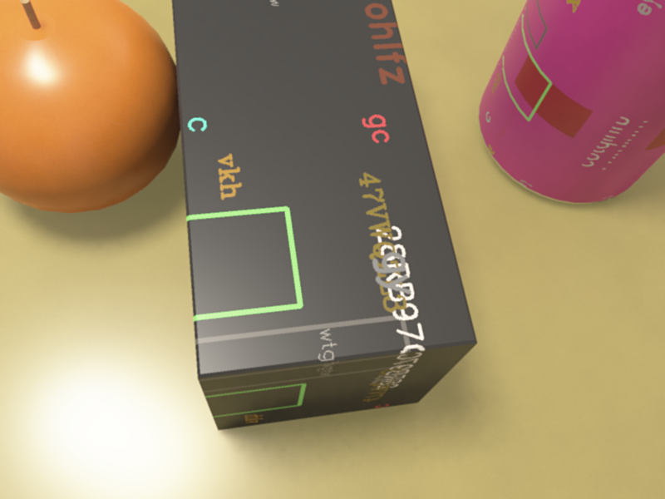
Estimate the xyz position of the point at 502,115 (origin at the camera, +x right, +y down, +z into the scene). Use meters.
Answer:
(0.066, -0.052, 0.253)

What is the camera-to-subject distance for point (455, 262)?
0.172 metres

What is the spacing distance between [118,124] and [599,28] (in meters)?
0.147

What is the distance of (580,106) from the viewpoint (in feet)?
0.714

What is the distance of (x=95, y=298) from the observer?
9.21 inches

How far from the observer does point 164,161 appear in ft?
0.746

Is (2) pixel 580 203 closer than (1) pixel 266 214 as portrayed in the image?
No

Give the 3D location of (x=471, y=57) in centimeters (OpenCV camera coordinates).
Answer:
(6.3, -8.7, 29.7)

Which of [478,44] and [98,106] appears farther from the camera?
[478,44]

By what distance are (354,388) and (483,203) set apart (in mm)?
110

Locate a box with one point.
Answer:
[311, 212]

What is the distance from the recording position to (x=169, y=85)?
0.216m

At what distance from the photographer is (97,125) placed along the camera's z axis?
19.6 cm

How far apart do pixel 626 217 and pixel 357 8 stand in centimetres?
14.3

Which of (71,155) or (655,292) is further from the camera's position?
(655,292)

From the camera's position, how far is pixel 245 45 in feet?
0.642

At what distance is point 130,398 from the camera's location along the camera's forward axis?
22.0 cm

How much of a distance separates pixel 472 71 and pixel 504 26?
0.033 meters
